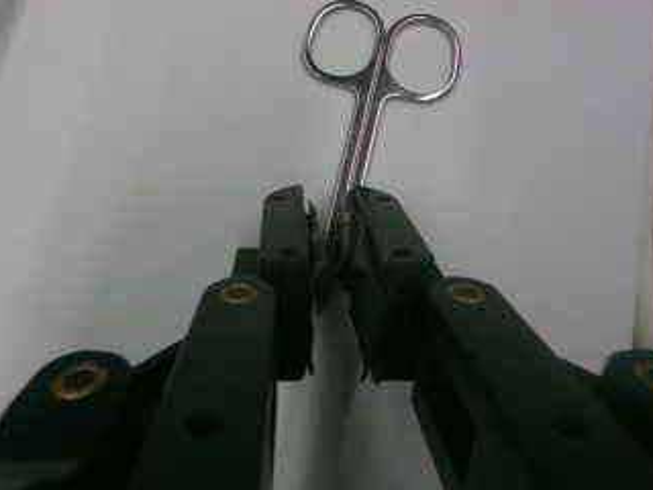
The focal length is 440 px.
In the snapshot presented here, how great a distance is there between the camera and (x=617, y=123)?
12.0 centimetres

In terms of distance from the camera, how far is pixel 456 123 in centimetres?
11.8

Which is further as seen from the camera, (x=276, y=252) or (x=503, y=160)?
(x=503, y=160)

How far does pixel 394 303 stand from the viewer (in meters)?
0.08

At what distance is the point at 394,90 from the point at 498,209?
41 mm

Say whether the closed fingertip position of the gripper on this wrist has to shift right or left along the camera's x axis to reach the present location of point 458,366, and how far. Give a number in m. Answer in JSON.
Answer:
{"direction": "right", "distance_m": 0.021}

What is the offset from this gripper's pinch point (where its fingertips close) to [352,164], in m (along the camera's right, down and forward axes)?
(0.009, -0.016, 0.007)

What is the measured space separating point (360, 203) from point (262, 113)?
0.04 metres

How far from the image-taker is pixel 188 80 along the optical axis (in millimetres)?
117

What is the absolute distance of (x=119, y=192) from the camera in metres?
0.11

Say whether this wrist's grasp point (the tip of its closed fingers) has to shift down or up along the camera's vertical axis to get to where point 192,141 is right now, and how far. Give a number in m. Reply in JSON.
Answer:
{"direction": "up", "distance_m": 0.022}

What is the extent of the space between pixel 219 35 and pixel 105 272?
71 millimetres

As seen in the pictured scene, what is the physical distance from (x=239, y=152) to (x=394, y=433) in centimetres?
7.8

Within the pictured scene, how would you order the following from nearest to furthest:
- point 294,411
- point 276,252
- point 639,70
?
point 276,252 → point 294,411 → point 639,70

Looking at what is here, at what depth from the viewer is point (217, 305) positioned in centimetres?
6.9

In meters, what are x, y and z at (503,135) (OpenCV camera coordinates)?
(0.046, -0.028, 0.118)

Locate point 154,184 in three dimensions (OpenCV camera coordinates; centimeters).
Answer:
(-4.4, -1.5, 11.1)

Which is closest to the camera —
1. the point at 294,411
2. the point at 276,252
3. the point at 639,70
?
the point at 276,252

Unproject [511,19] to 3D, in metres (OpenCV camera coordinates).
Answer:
(0.051, -0.062, 0.125)

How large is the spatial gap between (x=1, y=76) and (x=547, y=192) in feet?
0.49

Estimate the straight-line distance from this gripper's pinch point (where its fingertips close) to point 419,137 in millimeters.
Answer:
36

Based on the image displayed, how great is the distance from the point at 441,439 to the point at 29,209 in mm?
109

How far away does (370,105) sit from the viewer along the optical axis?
0.385ft

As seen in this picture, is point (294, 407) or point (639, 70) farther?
point (639, 70)

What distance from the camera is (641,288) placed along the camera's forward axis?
0.374 feet

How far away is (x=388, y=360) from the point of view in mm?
83

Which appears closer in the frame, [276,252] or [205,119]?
[276,252]
